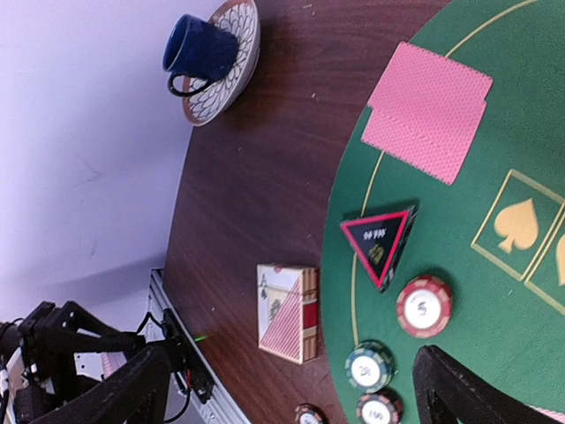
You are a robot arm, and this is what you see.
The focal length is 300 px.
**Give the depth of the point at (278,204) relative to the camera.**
About 31.7 cm.

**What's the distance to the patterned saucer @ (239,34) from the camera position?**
38.8 cm, roughly.

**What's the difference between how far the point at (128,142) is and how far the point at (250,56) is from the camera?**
Just about 17.0 cm.

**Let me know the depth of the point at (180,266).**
50.5 cm, roughly.

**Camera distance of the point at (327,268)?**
Approximately 26.0 cm.

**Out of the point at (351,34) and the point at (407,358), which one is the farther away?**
Looks like the point at (351,34).

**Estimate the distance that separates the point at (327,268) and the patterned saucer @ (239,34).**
I get 35.1 cm.

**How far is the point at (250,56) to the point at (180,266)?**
Roughly 36.6 cm.

